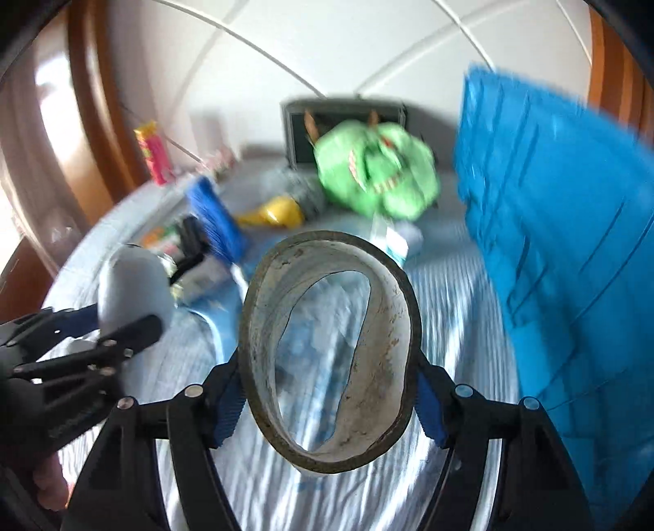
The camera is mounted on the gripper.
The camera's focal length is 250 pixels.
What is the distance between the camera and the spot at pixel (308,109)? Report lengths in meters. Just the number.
0.444
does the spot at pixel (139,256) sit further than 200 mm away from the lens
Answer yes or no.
no
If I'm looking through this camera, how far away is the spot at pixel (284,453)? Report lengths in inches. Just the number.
3.0
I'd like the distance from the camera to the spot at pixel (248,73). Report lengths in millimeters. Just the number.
472
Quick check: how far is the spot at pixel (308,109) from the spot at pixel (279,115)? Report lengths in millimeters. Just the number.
174
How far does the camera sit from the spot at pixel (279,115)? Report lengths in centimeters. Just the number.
56.8
